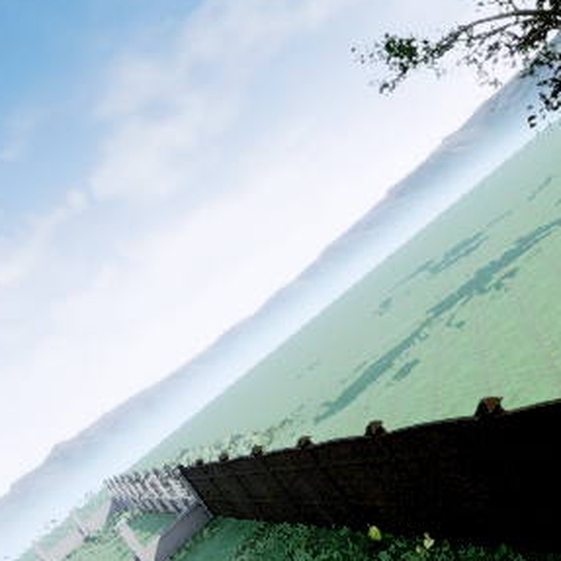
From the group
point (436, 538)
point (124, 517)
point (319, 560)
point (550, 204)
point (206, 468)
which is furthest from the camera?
point (124, 517)

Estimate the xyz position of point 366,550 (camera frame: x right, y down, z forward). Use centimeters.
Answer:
(186, 561, 1340)

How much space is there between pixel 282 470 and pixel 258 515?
525 cm

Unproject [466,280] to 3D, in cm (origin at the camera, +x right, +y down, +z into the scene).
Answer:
(1042, -5, 3421)

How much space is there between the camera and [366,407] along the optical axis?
24.4m

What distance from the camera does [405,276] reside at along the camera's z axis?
60.3m

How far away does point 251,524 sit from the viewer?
21372 millimetres

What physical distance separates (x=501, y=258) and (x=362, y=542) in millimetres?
22522

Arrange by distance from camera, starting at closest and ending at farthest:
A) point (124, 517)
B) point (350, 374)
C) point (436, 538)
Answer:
point (436, 538) → point (350, 374) → point (124, 517)

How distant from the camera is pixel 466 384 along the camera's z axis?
18.4 meters

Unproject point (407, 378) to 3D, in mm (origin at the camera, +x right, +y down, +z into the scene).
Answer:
(4945, 3686, 23927)

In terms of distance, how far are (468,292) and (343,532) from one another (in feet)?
59.2

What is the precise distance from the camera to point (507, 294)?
24556 millimetres

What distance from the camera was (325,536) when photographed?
624 inches

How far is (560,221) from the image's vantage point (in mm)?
30557

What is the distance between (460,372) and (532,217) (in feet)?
73.5

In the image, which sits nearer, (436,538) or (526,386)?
(436,538)

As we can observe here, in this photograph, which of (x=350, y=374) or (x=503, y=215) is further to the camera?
(x=503, y=215)

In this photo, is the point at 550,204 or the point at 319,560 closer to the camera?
the point at 319,560

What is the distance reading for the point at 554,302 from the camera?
1940 cm

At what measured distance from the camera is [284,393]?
151 feet

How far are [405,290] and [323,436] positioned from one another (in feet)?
90.3

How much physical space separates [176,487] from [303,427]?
626cm
